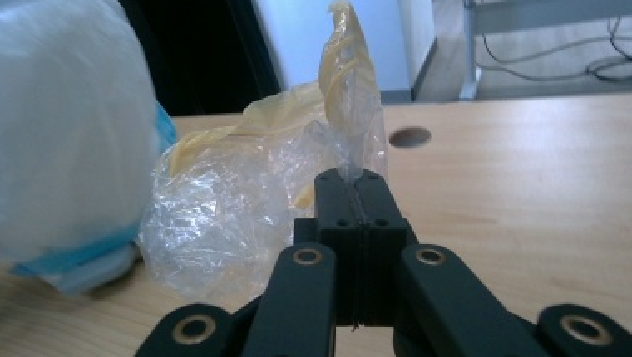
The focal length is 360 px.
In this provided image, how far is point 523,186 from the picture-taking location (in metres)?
0.320

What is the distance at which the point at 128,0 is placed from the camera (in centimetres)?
137.7

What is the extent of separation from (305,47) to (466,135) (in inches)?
62.68

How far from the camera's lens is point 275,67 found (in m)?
1.986

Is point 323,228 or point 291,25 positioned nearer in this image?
point 323,228

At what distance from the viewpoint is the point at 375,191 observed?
9.7cm

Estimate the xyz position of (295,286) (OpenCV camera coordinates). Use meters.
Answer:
(-0.004, 0.019, 0.063)

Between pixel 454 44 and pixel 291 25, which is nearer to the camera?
pixel 291 25

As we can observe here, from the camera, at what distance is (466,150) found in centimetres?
38.4

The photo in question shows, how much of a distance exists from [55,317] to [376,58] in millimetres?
1673

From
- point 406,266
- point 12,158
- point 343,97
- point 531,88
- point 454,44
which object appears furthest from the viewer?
point 454,44

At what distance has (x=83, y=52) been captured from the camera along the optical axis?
266 millimetres

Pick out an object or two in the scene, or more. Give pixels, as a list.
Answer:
- crumpled clear plastic bag (246, 203)

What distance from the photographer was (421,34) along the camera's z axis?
1931 millimetres

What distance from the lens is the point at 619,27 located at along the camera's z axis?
180.4 cm

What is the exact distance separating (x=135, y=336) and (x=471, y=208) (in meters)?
0.305

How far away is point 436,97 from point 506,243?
1628mm

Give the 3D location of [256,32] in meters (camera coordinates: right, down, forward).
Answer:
(-0.302, -0.748, 1.841)
